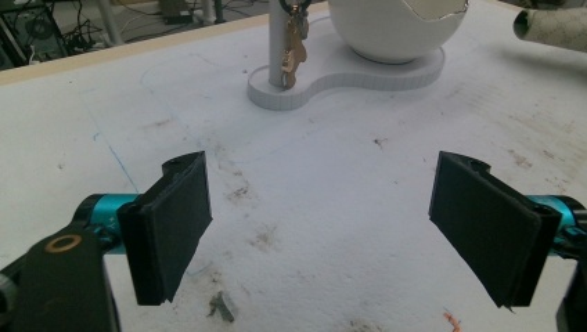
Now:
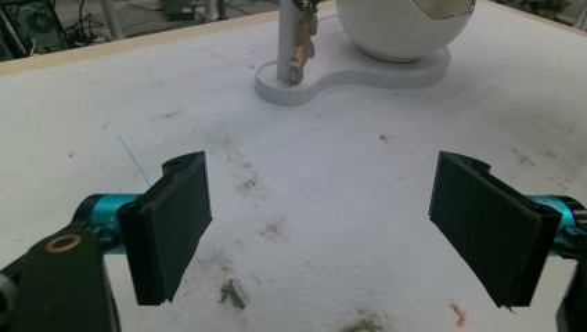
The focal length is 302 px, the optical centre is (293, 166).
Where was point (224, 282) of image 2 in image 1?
[214, 295]
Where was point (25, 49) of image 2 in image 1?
[25, 56]
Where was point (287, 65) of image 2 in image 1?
[278, 70]
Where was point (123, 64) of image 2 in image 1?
[115, 72]
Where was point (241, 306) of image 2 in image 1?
[230, 319]
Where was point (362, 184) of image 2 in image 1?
[355, 190]
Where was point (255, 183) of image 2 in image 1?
[246, 191]
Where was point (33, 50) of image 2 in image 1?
[32, 57]
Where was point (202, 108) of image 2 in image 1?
[194, 115]
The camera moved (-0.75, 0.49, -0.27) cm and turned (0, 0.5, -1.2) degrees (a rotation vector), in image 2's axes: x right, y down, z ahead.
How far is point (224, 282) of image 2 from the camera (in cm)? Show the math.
In image 1: (214, 295)
Lens distortion: small
Without the rotation = (214, 295) rotated by (0, -0.5, 1.2) degrees = (208, 294)
Parallax in x = 208 − 224 = -16 px
Pixels from centre = 208 − 293 = -85 px
Depth = (focal length × move right − pixels from centre × move ahead) ÷ parallax = (302 × (-0.75) − (-85) × (-0.27)) ÷ (-16) = (-226.5 − 22.95) ÷ (-16) = -249.45 ÷ (-16) = 15.6 cm
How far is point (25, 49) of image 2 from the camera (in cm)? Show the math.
In image 1: (25, 56)
Lens distortion: small
Without the rotation = (25, 56) rotated by (0, -0.5, 1.2) degrees = (23, 49)
Parallax in x = 23 − 25 = -2 px, too small to triangulate
Estimated depth ≈ 113.4 cm
